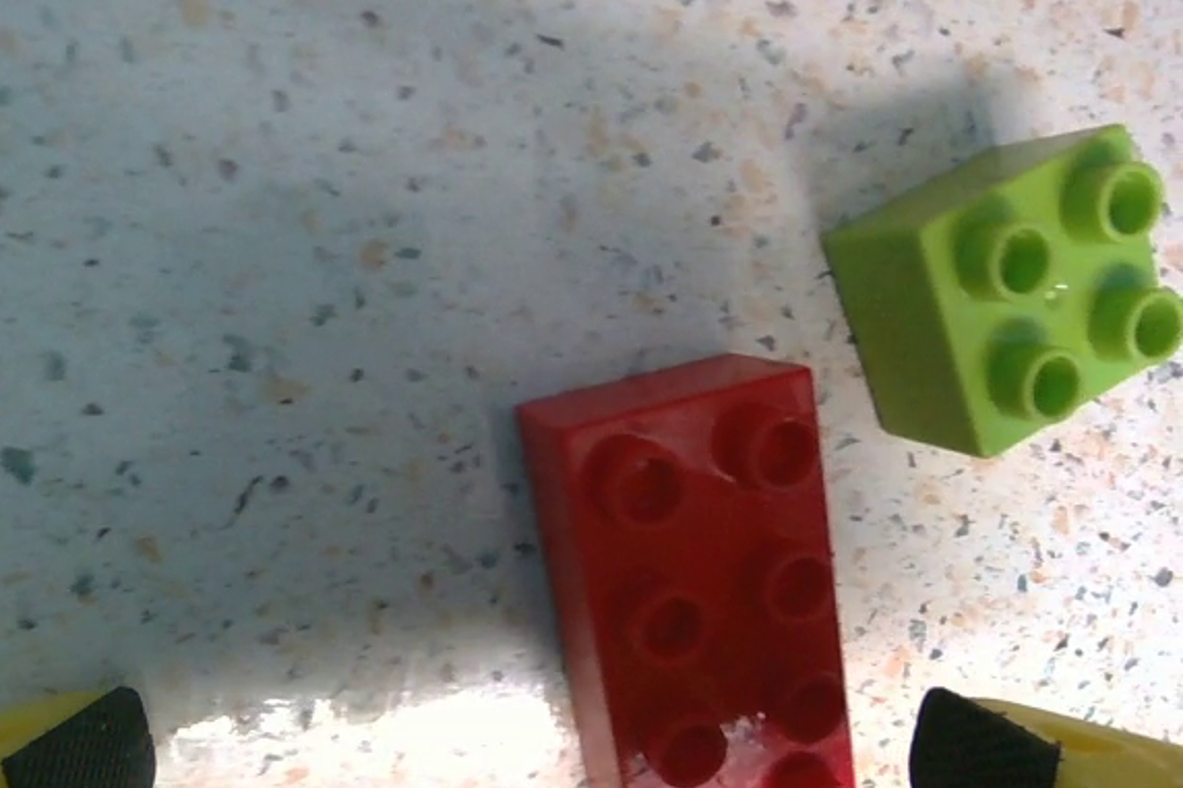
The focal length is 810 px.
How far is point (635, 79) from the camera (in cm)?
10.0
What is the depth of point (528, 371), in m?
0.10
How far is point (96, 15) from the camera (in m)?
0.08
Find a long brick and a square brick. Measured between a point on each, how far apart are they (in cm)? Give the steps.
Long brick: pixel (698, 621), depth: about 9.2 cm
Square brick: pixel (1010, 288), depth: about 9.4 cm
Difference in the image plane: about 5.4 cm
Depth difference = 9.4 - 9.2 = 0.2 cm
Total distance = sqrt(difference in the image plane^2 + depth difference^2) = sqrt(5.4^2 + 0.2^2) = 5.4 cm
